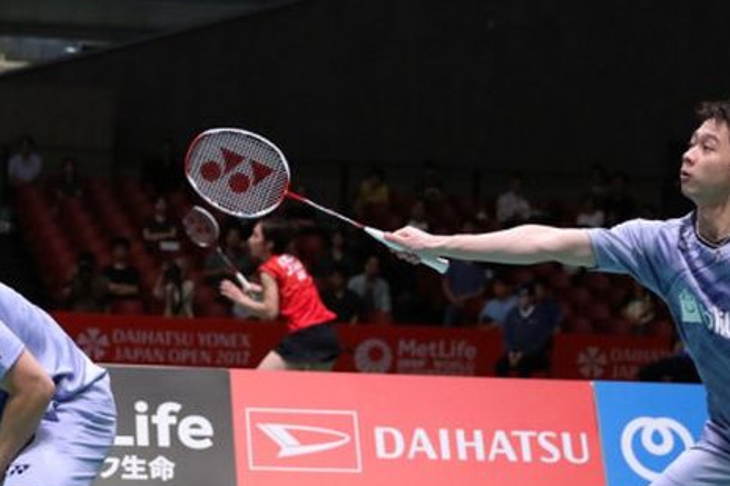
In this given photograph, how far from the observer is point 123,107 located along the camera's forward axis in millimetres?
21505

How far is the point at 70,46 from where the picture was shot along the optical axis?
29966 millimetres

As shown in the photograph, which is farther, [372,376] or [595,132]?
[595,132]

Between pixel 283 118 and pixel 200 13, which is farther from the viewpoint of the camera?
pixel 200 13

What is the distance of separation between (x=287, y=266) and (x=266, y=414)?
203cm

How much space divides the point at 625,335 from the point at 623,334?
39cm

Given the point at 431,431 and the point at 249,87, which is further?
the point at 249,87

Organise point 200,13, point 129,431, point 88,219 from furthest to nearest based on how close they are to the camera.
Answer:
point 200,13 > point 88,219 > point 129,431

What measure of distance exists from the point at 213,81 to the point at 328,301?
254 inches

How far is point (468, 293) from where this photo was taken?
1696cm

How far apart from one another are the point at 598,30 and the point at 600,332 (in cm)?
475

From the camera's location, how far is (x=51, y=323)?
14.0 feet

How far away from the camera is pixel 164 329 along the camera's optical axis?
591 inches

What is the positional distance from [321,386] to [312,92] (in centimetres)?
1180

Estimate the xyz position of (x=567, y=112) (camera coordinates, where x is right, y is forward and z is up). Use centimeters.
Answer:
(236, 2098, 152)

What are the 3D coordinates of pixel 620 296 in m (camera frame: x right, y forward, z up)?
(2.55, 17.91, -0.54)

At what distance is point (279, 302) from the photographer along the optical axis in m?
11.4

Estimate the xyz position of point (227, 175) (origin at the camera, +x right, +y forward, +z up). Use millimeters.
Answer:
(-519, 6725, 255)

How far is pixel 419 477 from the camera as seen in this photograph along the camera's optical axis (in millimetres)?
9573

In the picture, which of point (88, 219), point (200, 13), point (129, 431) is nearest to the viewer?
point (129, 431)

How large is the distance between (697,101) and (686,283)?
1581 cm

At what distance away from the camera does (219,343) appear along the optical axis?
49.8 feet

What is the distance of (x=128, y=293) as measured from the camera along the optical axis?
15528mm
